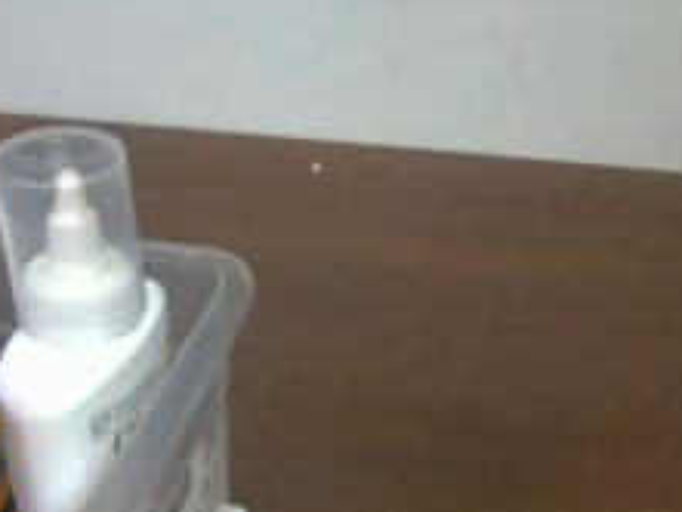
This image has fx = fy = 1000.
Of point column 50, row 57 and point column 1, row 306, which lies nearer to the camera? Point column 1, row 306.
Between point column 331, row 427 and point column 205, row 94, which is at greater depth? Point column 205, row 94.
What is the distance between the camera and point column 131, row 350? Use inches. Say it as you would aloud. Ten inches.
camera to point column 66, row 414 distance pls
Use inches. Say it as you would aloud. Ten inches.
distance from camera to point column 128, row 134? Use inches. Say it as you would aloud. Twenty-five inches.
